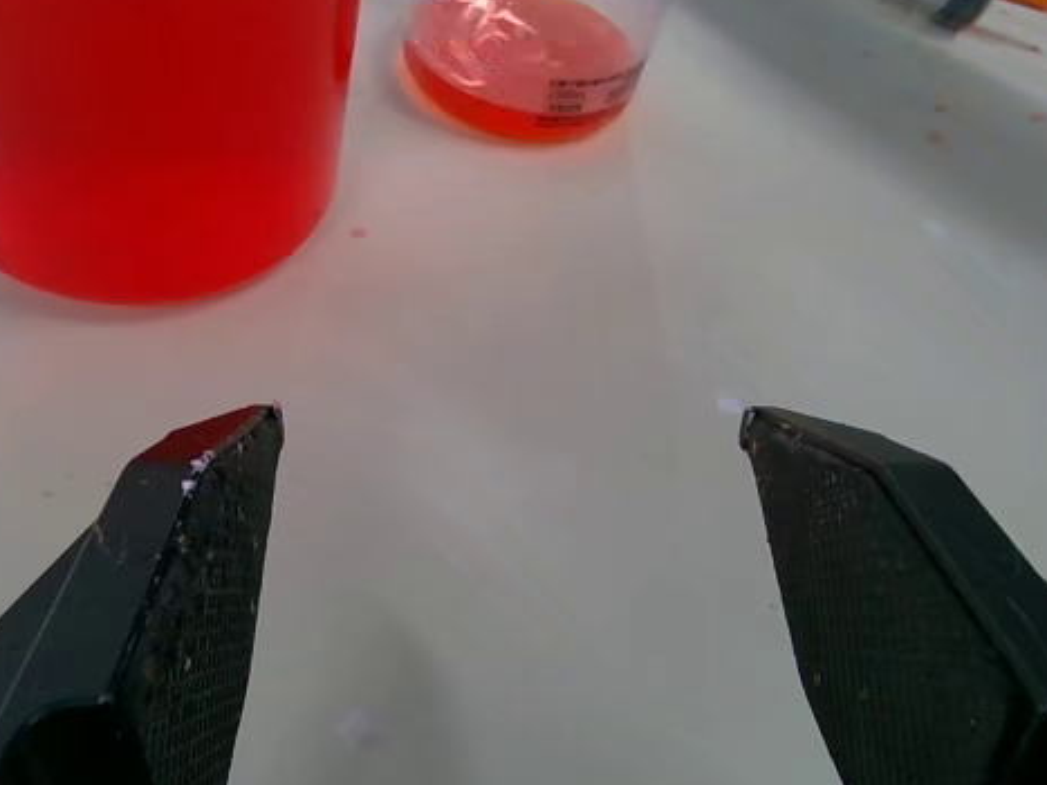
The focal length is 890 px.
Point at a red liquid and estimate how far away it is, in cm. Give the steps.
Location: (525, 61)
Endpoints: (413, 26), (628, 97)
Size in the image = sqrt((628 - 413)^2 + (97 - 26)^2) = 226 px
Physical size ≈ 5.5 cm
Depth = focal length * physical size / size in the image = 890 * 5.5 / 226 = 21.7 cm
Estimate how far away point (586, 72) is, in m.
0.21
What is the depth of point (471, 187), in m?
0.21
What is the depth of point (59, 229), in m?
0.15
